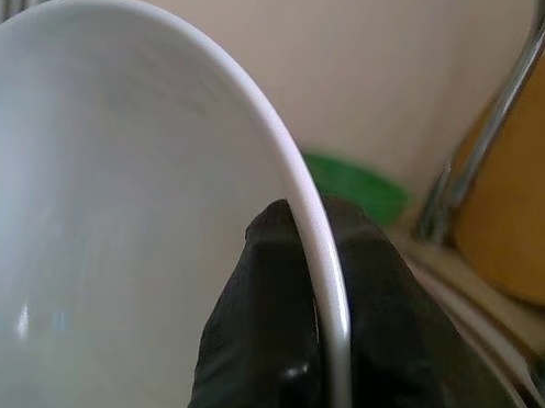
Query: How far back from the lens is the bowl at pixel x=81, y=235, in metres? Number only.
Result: 0.134
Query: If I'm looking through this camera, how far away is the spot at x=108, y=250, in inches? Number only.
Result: 5.1
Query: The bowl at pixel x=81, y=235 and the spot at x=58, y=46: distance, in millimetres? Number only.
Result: 54
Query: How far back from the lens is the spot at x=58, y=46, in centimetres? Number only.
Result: 11.3
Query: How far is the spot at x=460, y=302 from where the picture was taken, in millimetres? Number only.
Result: 379
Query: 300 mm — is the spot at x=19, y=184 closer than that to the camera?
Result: Yes
